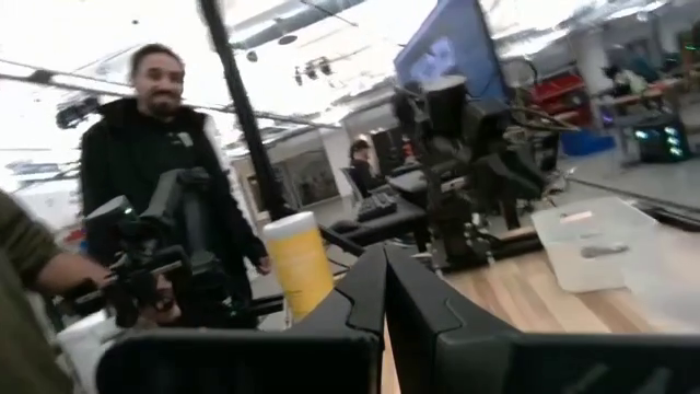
Camera-wise, the yellow cup at pixel (298,263) or the surface at (669,186), which is closer? -> the yellow cup at pixel (298,263)
Determine the additional camera distance of the surface at (62,111) over the surface at (492,59). -> 10.2 feet
How much is the distance from the yellow cup at pixel (298,263) to the surface at (62,111)? -> 16.0 feet
For this image, determine the depth of the surface at (280,58). -> 16.5 feet
Could you figure out which of the surface at (275,233) and the surface at (660,145) is farther away? -> the surface at (660,145)
Along the viewing direction, how far away is the surface at (282,192)? -> 2.7 feet
Can you measure the surface at (669,186) to the surface at (282,192)? -> 15.4 feet
